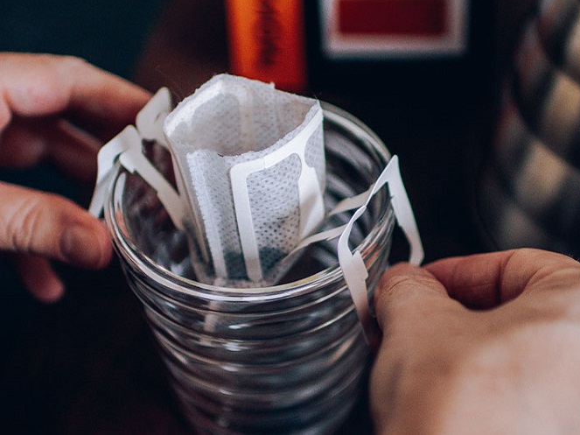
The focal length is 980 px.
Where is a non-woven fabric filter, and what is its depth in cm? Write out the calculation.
Pixel: (249, 185)
Edges: (126, 127), (417, 263)
Span in the image = sqrt((417 - 126)^2 + (263 - 127)^2) = 321 px
True span: about 9.6 cm
Distance = focal length * true span / span in the image = 980 * 9.6 / 321 = 29.3 cm
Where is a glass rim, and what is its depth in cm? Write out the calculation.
Pixel: (262, 291)
Edges: (131, 267), (388, 199)
Span in the image = sqrt((388 - 131)^2 + (267 - 199)^2) = 266 px
True span: about 7.7 cm
Distance = focal length * true span / span in the image = 980 * 7.7 / 266 = 28.4 cm
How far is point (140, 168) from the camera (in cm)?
31.1
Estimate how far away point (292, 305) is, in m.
0.280
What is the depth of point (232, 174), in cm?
27.0
